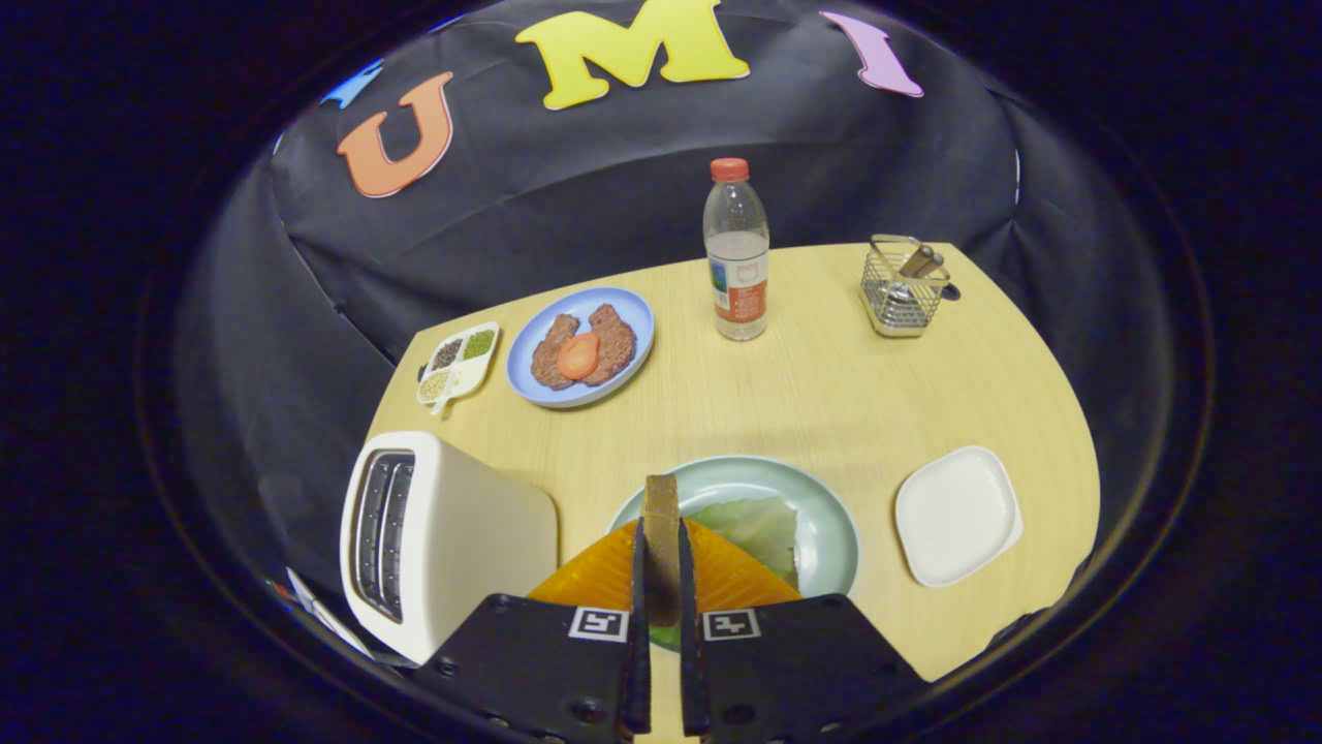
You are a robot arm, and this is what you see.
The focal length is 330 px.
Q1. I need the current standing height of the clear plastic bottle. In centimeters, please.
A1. 22.5 cm.

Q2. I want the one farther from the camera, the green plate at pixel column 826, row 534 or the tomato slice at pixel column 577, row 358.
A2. The tomato slice.

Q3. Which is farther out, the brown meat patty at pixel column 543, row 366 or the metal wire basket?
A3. The brown meat patty.

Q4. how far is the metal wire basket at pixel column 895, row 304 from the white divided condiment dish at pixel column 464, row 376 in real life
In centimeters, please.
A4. 59.1 cm.

